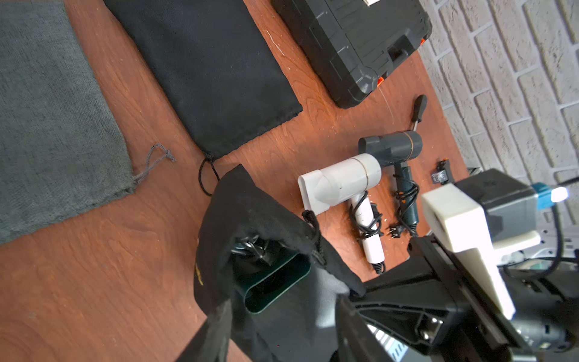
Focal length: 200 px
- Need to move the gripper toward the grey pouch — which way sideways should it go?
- left
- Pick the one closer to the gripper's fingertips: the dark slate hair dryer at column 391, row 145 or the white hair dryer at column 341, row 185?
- the white hair dryer
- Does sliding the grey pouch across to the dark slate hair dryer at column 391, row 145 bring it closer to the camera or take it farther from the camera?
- farther
